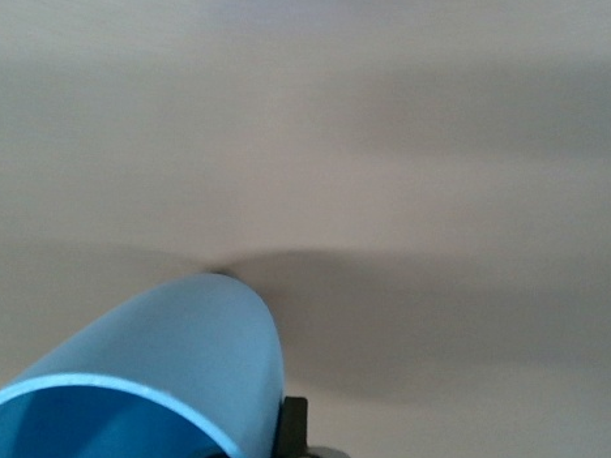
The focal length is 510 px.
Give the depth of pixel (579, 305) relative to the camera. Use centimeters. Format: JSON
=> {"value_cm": 21.0}
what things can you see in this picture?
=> a blue cup-like object, a small dark part beside it, a plain pale surface with shadows
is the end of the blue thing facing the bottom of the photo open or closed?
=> open
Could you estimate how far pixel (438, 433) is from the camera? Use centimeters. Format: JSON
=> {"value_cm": 24.1}
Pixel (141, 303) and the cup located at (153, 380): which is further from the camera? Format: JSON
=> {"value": "pixel (141, 303)"}
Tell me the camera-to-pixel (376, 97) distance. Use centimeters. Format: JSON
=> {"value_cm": 18.8}
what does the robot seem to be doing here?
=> it may be holding or moving a blue cup-like object over a plain pale surface, but the photo doesn't show enough to be sure.
